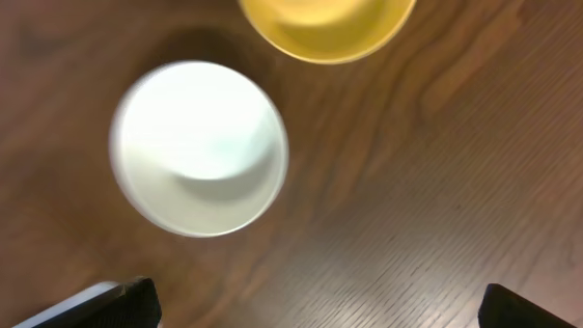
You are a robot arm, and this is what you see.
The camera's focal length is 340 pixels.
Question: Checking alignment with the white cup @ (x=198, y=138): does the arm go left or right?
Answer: left

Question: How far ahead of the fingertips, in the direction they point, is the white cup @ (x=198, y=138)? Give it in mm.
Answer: 189 mm

